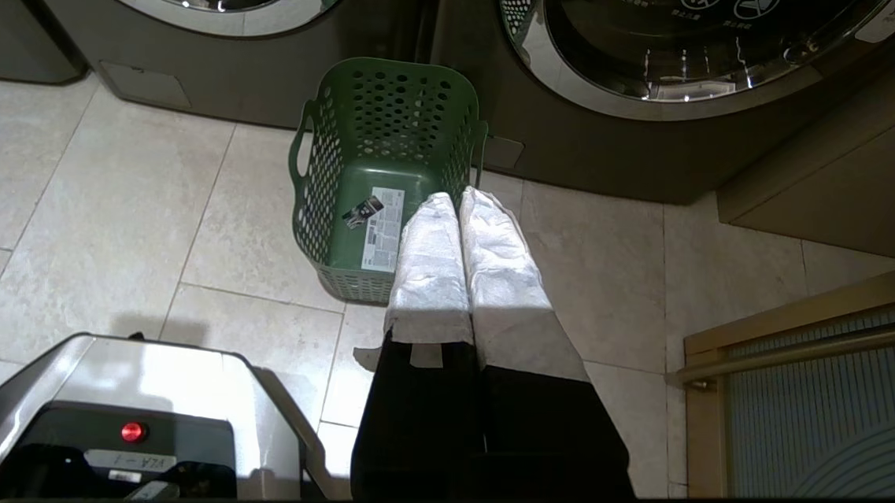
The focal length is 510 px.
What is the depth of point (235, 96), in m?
1.077
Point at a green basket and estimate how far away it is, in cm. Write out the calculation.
Pixel: (393, 109)
Endpoints: (309, 259), (442, 67)
Size in the image = √((442 - 309)² + (259 - 67)²) = 234 px
True size ≈ 41.8 cm
Depth = focal length × true size / size in the image = 510 × 41.8 / 234 = 91.1 cm
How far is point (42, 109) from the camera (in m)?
1.152
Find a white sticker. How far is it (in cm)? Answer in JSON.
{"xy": [386, 220], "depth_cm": 112.6}
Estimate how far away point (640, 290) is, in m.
1.115
